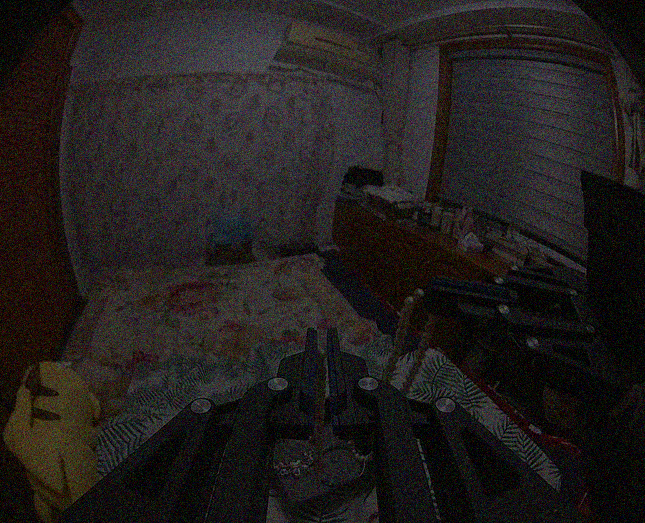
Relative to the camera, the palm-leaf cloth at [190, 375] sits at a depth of 617mm.
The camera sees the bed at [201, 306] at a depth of 999mm.
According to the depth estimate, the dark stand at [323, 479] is 240mm from the camera.
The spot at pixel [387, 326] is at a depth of 1021mm.
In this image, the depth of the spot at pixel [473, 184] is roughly 1522mm.
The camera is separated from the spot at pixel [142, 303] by 913mm.
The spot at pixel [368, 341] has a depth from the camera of 909mm.
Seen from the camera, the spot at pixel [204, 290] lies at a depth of 1101mm.
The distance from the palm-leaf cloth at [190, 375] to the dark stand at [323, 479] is 546mm.
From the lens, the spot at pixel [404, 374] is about 432mm away.
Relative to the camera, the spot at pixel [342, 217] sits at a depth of 2257mm.
